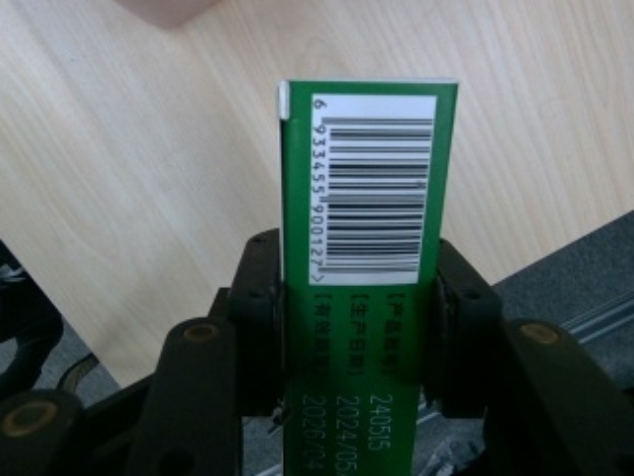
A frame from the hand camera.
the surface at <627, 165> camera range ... 33.1 cm
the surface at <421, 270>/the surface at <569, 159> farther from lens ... The surface at <569, 159>
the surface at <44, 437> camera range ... 5.2 cm
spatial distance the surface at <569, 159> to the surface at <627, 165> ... 4.8 cm
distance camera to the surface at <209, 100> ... 28.6 cm
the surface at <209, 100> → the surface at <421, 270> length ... 24.6 cm
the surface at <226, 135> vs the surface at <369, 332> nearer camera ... The surface at <369, 332>
